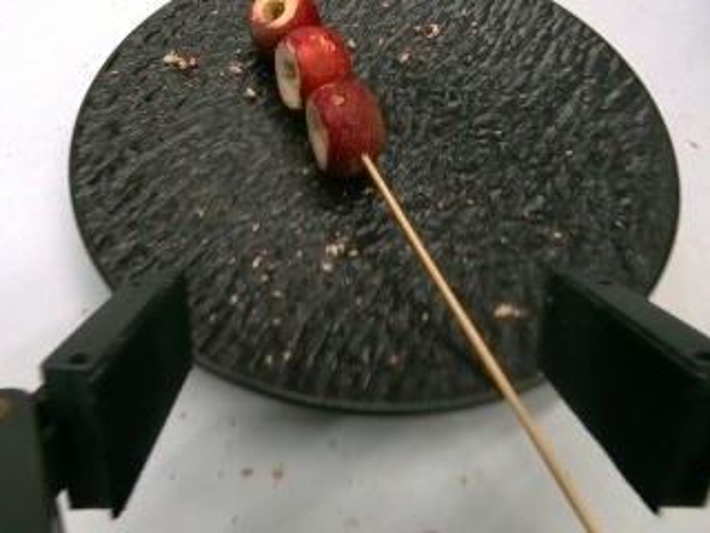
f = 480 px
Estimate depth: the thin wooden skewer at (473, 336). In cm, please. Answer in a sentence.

The camera sees the thin wooden skewer at (473, 336) at a depth of 13.3 cm.

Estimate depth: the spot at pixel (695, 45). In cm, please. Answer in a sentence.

The camera sees the spot at pixel (695, 45) at a depth of 24.1 cm.

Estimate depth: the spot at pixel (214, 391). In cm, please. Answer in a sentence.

The camera sees the spot at pixel (214, 391) at a depth of 14.4 cm.

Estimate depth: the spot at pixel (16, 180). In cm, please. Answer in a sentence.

The camera sees the spot at pixel (16, 180) at a depth of 17.6 cm.

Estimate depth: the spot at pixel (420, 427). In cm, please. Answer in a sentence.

The camera sees the spot at pixel (420, 427) at a depth of 14.4 cm.

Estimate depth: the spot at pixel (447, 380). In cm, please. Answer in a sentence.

The camera sees the spot at pixel (447, 380) at a depth of 13.0 cm.

